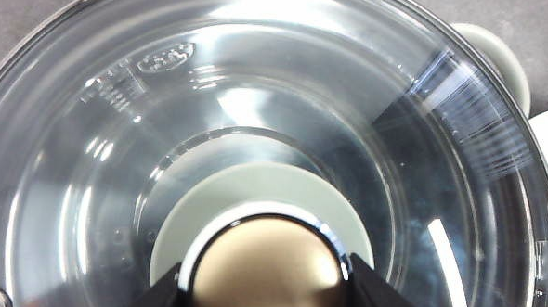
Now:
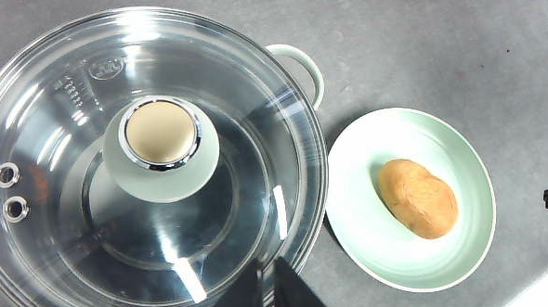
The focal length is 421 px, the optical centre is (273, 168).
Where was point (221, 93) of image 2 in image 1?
[340, 94]
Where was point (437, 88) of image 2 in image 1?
out of view
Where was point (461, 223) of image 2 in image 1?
out of view
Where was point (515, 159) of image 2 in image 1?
out of view
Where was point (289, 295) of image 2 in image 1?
on the gripper
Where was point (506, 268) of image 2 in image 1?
out of view
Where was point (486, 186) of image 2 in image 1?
out of view
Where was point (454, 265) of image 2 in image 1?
out of view
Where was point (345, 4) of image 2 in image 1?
out of view
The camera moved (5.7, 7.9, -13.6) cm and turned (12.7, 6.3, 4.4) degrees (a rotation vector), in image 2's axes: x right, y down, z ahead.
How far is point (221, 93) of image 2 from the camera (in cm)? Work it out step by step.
Same point in image 1: (340, 94)
Lens distortion: small
Without the rotation = (340, 94) rotated by (-12.7, -6.3, -4.4) degrees = (290, 185)
Parallax in y = 185 - 93 = 92 px
Pixels from centre = 185 - 168 = 17 px
Depth = (focal length * move down - pixels from centre * move ahead) / parallax = (421 * 7.9 - 17 * (-13.6)) / 92 = (3325.9 - (-231.2)) / 92 = 3557.1 / 92 = 38.7 cm
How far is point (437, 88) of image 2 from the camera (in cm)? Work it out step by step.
Same point in image 1: out of view, so can't triangulate
Depth by eye: about 53.9 cm
